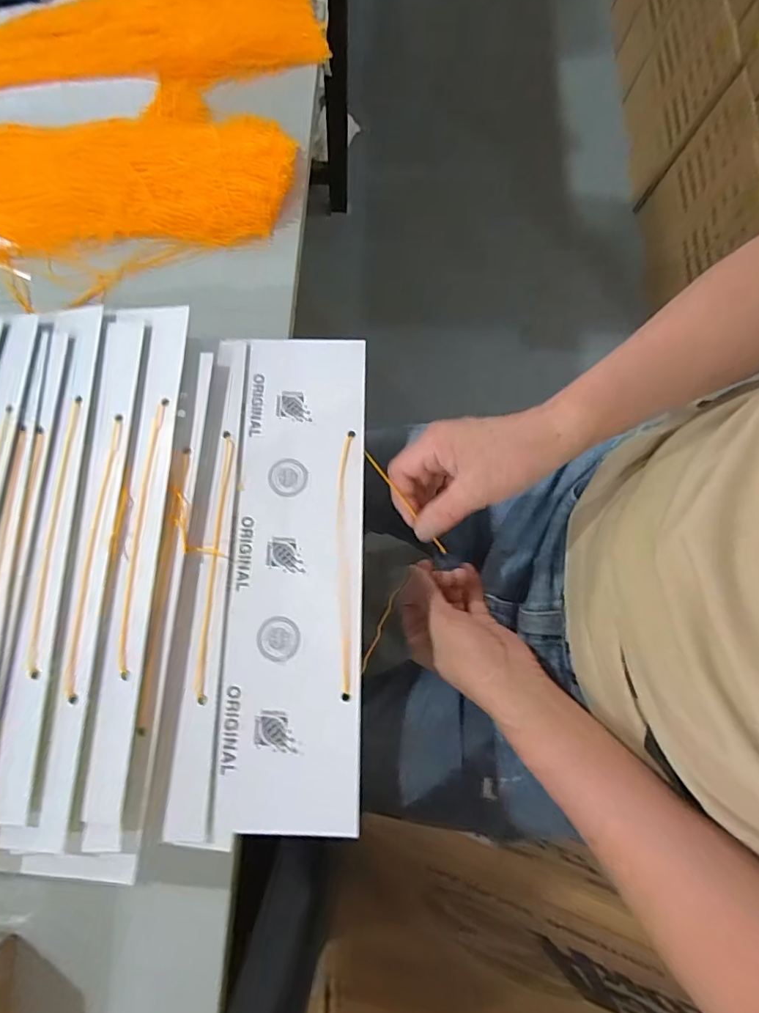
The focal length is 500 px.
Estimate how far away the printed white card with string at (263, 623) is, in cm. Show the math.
Endpoints: (267, 339), (260, 832)
Actual span: about 33.8 cm
Apparent span = sqrt((267 - 260)^2 + (832 - 339)^2) = 493 px
Depth = focal length * actual span / apparent span = 500 * 33.8 / 493 = 34.3 cm
